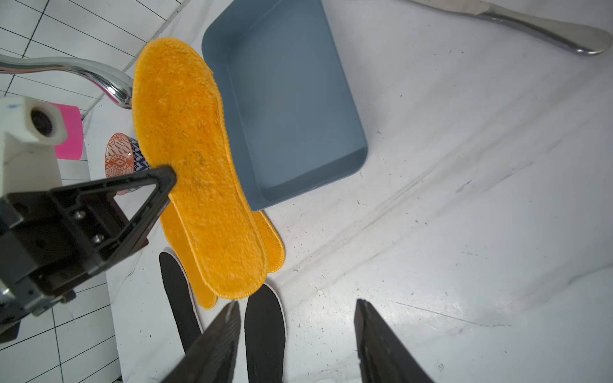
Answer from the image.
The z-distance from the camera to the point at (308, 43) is 11 inches.
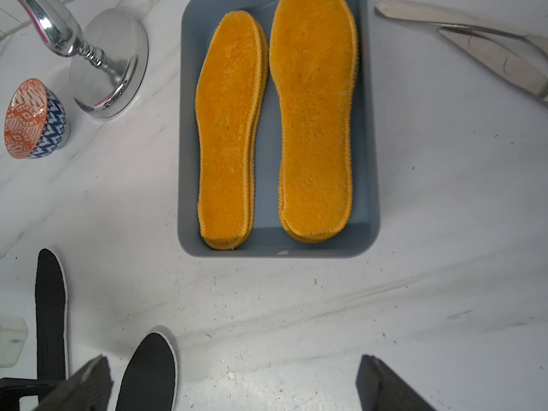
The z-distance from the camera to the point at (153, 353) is 12 inches.
